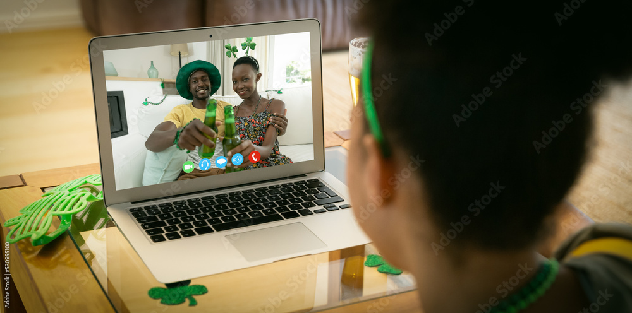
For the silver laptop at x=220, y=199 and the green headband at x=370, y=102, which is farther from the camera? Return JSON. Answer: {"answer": "silver laptop"}
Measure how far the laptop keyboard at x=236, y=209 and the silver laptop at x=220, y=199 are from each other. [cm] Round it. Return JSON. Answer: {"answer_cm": 4}
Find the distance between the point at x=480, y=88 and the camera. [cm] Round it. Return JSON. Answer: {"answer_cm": 64}
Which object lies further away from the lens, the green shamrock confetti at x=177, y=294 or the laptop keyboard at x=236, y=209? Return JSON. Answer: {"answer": "laptop keyboard"}
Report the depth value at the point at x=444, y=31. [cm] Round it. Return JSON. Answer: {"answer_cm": 64}
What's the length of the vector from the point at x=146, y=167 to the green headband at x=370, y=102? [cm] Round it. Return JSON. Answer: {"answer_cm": 45}
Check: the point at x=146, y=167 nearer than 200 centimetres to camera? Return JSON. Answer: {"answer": true}
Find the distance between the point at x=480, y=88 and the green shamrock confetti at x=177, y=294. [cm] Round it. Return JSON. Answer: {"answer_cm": 42}
